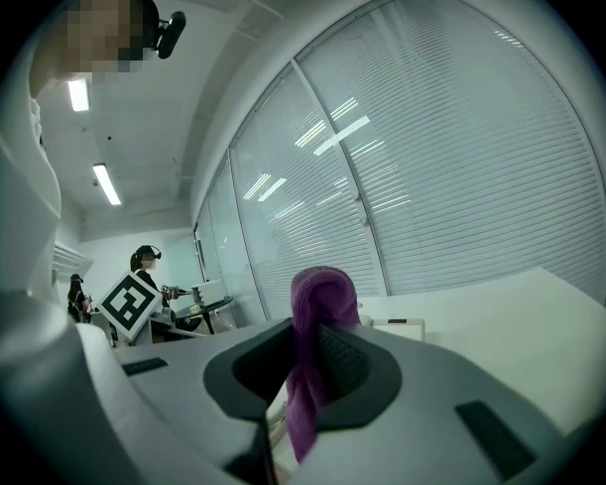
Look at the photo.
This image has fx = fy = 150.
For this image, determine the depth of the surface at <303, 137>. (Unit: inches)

Around 30 inches.

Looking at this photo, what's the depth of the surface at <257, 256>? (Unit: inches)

Depth: 49 inches.

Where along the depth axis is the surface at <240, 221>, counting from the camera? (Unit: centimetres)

Approximately 139 centimetres.

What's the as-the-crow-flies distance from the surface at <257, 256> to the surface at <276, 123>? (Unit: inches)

About 41 inches.

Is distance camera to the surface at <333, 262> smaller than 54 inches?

yep

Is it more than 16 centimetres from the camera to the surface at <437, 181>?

yep

